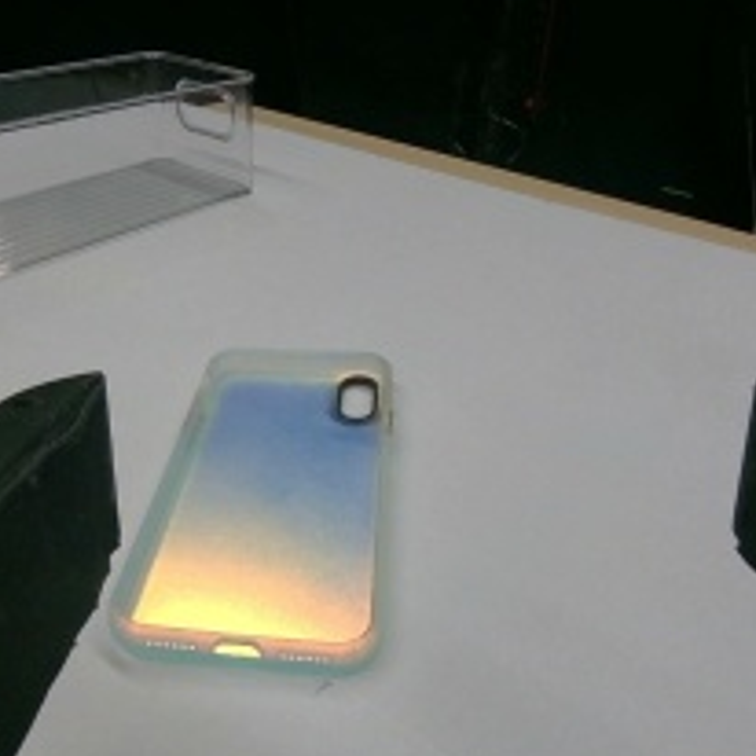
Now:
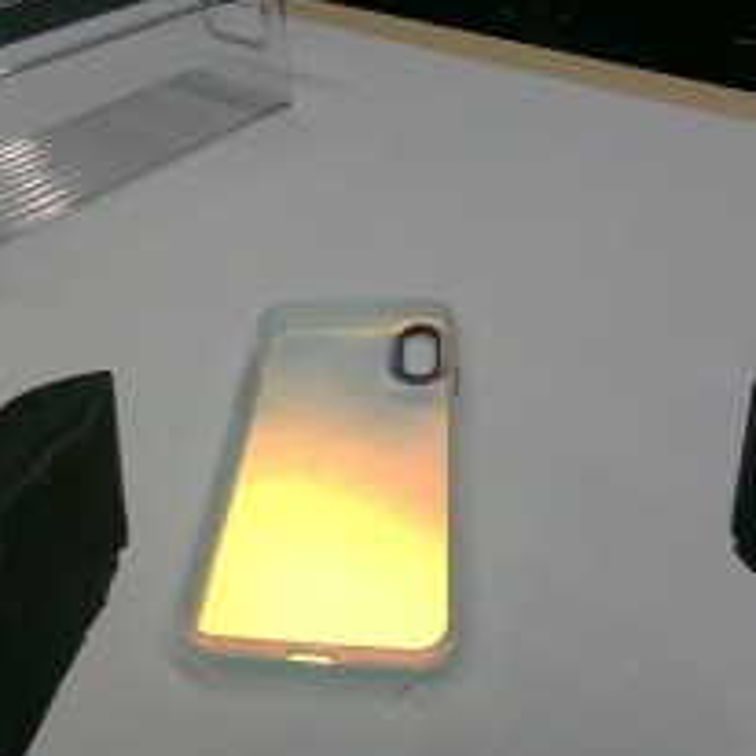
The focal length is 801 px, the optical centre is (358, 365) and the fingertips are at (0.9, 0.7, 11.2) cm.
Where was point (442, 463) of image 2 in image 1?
[374, 489]
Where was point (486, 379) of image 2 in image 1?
[418, 423]
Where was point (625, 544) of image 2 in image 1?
[544, 563]
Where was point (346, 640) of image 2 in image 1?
[273, 632]
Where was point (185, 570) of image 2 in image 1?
[120, 571]
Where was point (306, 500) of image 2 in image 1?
[243, 517]
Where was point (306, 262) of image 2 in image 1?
[256, 320]
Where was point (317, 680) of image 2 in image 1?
[241, 673]
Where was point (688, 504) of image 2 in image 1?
[605, 532]
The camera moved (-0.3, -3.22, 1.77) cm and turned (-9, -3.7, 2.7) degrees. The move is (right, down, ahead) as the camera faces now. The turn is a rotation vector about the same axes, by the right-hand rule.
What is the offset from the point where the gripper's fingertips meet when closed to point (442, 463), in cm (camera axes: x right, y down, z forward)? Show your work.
Match in image 1: (374, 489)
Lens distortion: small
With the camera's turn undone = (374, 489) rotated by (9, 3.7, -2.7) degrees = (428, 360)
Shift in y = 360 - 463 = -103 px
Pixels from centre = 360 - 365 = -5 px
Depth = (focal length * move down - pixels from centre * move ahead) / shift = (801 * (-3.22) - (-5) * 1.77) / (-103) = (-2579.22 - (-8.85)) / (-103) = -2570.37 / (-103) = 25.0 cm
Right of the camera = (x - centre x) * depth / focal length = (442 - 358) * 25.0 / 801 = 2.6 cm
Down from the camera = (y - centre y) * depth / focal length = (463 - 365) * 25.0 / 801 = 3.1 cm
From the fingertips = (right, down, depth) - fingertips = (2.6, 3.1, 25.0) - (0.9, 0.7, 11.2) = (1.7, 2.4, 13.8) cm
Would closing now pinch that exact spot? no
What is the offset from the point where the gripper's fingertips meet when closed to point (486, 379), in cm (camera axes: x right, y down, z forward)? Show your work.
Match in image 1: (418, 423)
Lens distortion: small
With the camera's turn undone = (418, 423) rotated by (9, 3.7, -2.7) degrees = (470, 293)
Shift in y = 293 - 379 = -86 px
Pixels from centre = 293 - 365 = -72 px
Depth = (focal length * move down - pixels from centre * move ahead) / shift = (801 * (-3.22) - (-72) * 1.77) / (-86) = (-2579.22 - (-127.44)) / (-86) = -2451.78 / (-86) = 28.5 cm
Right of the camera = (x - centre x) * depth / focal length = (486 - 358) * 28.5 / 801 = 4.6 cm
Down from the camera = (y - centre y) * depth / focal length = (379 - 365) * 28.5 / 801 = 0.5 cm
From the fingertips = (right, down, depth) - fingertips = (4.6, 0.5, 28.5) - (0.9, 0.7, 11.2) = (3.7, -0.2, 17.3) cm
Would closing now pinch that exact spot? no
